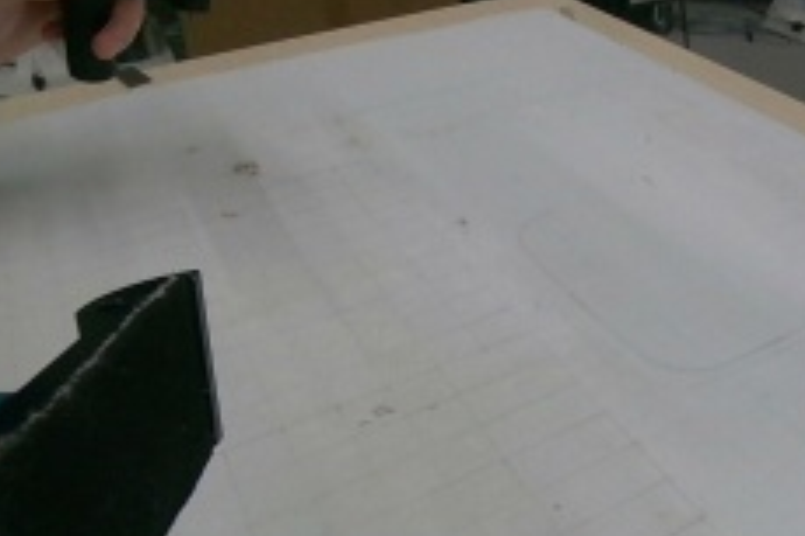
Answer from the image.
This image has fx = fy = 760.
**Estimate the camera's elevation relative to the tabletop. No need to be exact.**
It's 23 centimetres up.

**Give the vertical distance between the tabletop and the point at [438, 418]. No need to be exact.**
It's 0 centimetres up.

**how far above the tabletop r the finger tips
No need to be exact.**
The drop is 16 centimetres.

